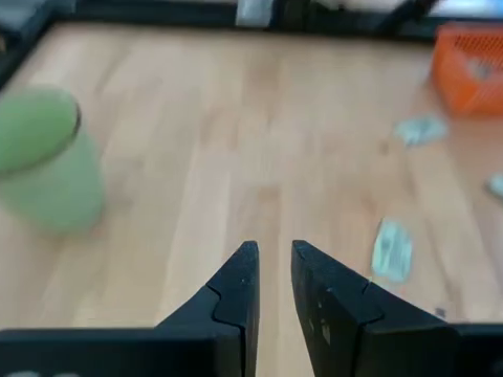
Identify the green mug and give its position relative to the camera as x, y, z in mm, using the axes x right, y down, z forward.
(-179, -34, 276)
